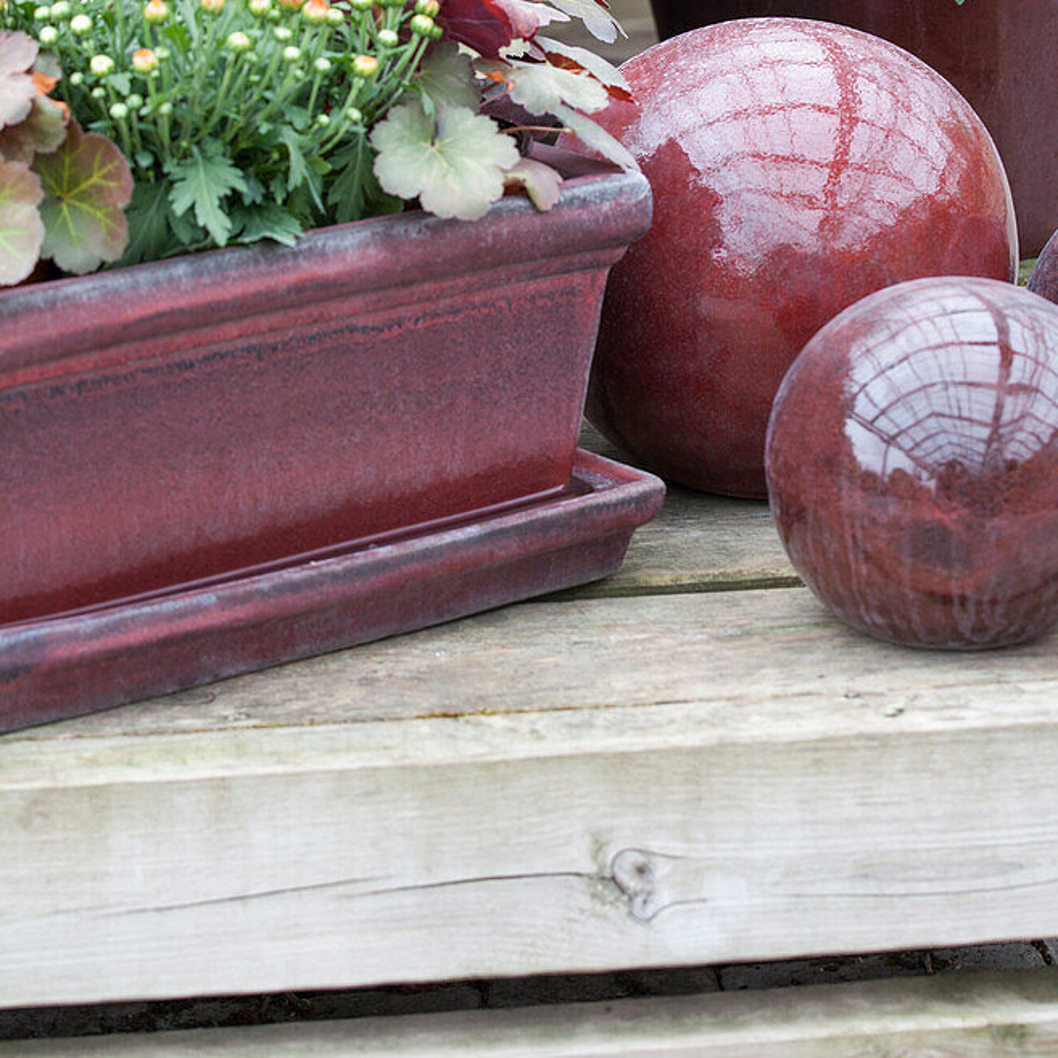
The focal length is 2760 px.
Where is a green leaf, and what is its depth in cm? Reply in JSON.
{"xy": [84, 202], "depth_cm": 128.4}
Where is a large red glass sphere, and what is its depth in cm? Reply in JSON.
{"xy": [776, 224], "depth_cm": 149.6}
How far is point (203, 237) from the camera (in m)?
1.313
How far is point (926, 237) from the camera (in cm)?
150.9
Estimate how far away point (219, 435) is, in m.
1.327
